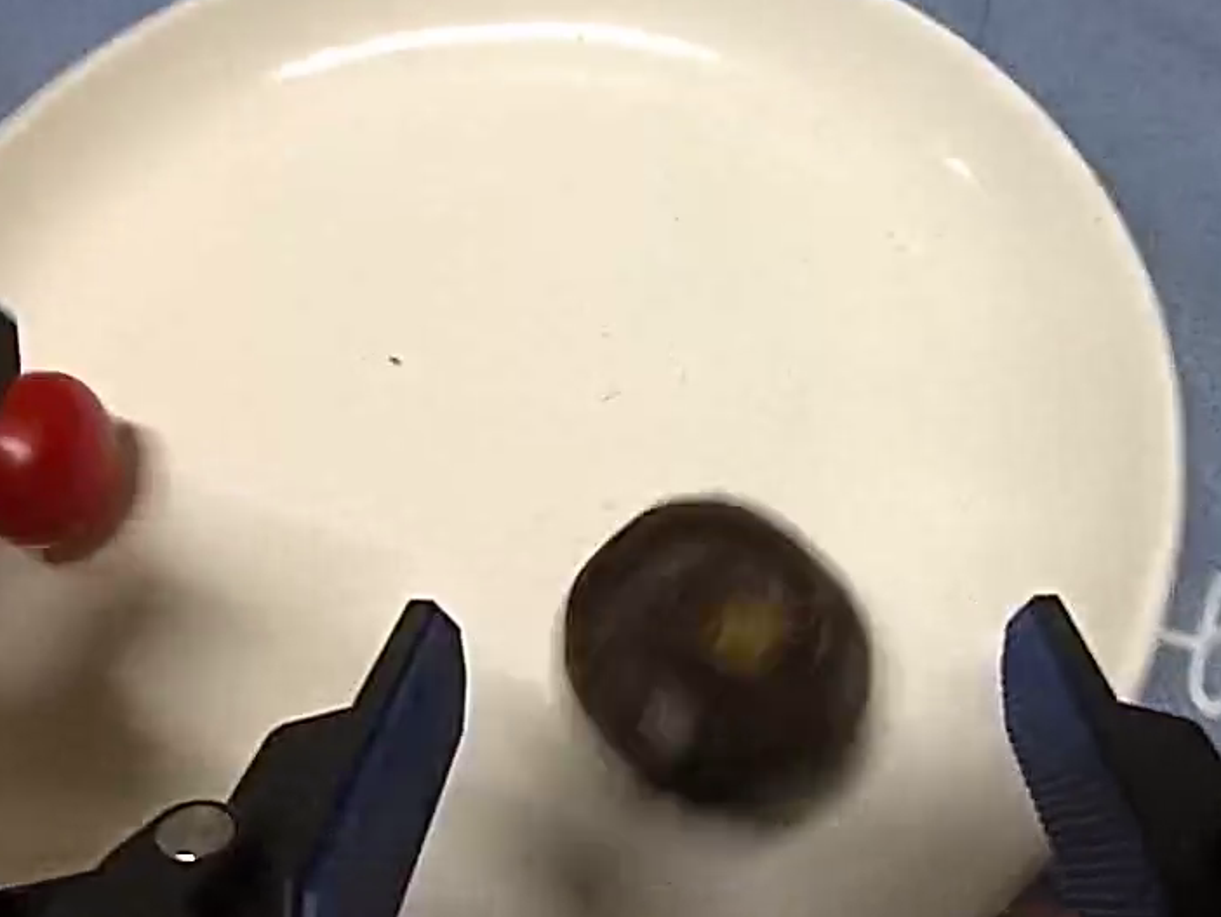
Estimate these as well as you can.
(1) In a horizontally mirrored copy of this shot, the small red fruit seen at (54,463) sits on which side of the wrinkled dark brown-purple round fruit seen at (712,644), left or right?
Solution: right
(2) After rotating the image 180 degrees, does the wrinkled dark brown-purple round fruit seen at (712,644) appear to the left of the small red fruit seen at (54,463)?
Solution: yes
